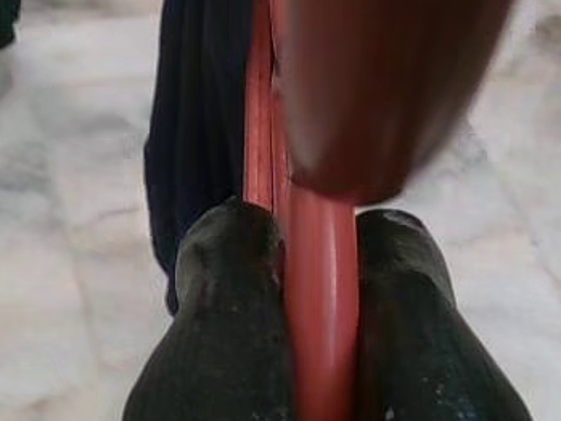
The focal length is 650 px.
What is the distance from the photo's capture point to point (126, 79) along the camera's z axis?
934 mm

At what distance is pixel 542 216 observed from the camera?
2.938 ft

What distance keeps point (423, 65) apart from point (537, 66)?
1.01 m

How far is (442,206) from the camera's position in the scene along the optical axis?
0.89 meters

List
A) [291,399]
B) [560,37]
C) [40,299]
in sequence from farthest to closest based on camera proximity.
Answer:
[560,37], [40,299], [291,399]

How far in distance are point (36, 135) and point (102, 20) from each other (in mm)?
219

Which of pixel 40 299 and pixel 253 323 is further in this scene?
pixel 40 299

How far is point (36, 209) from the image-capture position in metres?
0.84

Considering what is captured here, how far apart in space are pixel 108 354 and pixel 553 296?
574 mm

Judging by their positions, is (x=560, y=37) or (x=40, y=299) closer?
(x=40, y=299)

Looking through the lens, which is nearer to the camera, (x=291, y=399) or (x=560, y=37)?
(x=291, y=399)

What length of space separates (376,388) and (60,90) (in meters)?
0.94

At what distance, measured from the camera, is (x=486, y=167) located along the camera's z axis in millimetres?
923

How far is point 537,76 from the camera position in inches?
39.22

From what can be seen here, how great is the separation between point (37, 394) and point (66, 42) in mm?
518

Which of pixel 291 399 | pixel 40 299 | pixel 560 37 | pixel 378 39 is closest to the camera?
pixel 291 399

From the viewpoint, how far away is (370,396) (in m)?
0.06

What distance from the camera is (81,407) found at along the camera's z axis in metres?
0.74

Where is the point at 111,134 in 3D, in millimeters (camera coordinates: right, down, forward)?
(-239, -107, 896)

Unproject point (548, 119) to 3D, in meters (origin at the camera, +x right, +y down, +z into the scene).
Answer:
(0.397, -0.134, 0.963)

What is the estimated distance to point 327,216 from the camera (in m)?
0.08

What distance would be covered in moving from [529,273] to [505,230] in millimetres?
66

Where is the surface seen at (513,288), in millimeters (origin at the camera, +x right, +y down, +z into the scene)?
(304, 103, 849)
